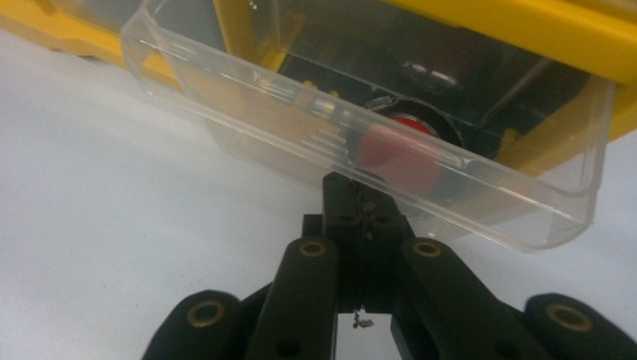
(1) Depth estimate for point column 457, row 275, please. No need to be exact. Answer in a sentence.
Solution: Point column 457, row 275 sits about 6 cm away.
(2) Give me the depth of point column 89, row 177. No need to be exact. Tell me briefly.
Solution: Estimated at 18 cm.
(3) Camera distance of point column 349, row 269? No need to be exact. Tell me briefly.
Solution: Close to 8 cm.
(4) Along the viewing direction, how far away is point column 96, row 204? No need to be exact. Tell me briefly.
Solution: Roughly 17 cm.
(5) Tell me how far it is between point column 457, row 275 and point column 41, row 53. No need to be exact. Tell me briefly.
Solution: About 26 cm, straight-line.
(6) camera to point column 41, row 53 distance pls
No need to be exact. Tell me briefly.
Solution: Roughly 20 cm.
